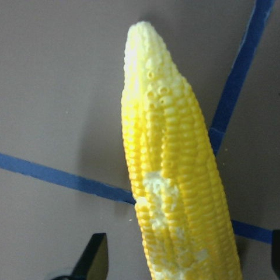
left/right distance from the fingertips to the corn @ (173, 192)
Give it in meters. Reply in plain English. 0.009 metres to the left to line up with the corn @ (173, 192).
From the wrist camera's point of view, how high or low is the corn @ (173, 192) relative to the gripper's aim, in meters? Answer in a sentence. That's 0.036 metres up, gripper frame.
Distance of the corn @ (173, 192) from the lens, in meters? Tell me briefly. Depth: 0.131 metres.
